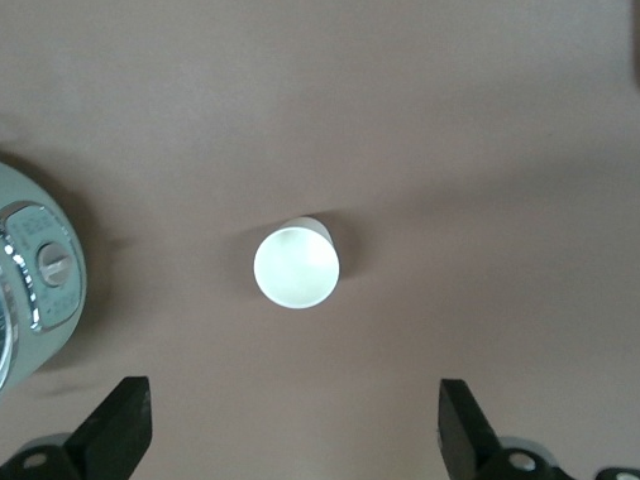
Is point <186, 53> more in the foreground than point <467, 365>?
Yes.
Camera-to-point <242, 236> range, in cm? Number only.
52.7
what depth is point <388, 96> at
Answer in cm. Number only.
47.7
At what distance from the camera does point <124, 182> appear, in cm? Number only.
51.5
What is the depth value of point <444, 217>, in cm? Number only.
50.9
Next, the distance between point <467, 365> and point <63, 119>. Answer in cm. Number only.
50.8
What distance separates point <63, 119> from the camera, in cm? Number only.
49.9
